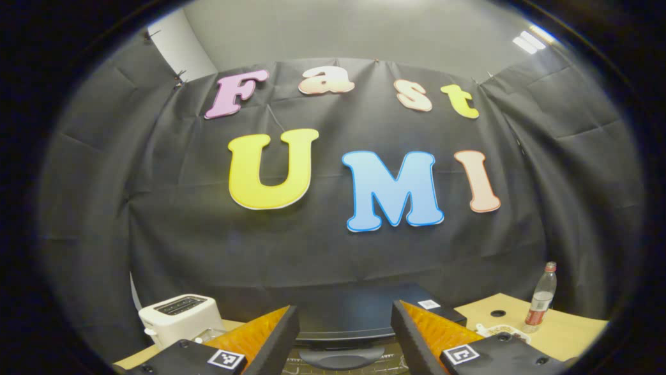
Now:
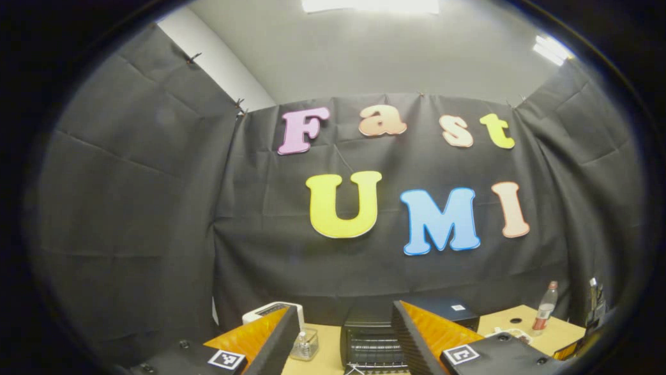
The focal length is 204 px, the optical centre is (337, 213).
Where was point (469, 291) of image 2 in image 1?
[433, 278]
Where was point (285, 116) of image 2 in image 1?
[221, 81]
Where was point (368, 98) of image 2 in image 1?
[315, 62]
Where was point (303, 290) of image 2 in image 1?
[223, 279]
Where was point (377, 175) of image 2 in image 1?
[314, 133]
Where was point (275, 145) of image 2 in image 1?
[203, 110]
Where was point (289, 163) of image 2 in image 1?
[214, 127]
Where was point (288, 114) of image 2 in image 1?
[224, 78]
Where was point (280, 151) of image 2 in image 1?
[207, 115]
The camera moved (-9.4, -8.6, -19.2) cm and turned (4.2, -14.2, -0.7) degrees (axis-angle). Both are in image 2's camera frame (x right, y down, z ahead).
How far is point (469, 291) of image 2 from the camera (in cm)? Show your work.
Match in image 1: (433, 278)
Lens distortion: too large to triangulate
Estimated depth ≈ 71.8 cm
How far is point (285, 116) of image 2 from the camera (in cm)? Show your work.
Match in image 1: (221, 81)
Lens distortion: too large to triangulate
Estimated depth ≈ 122.6 cm
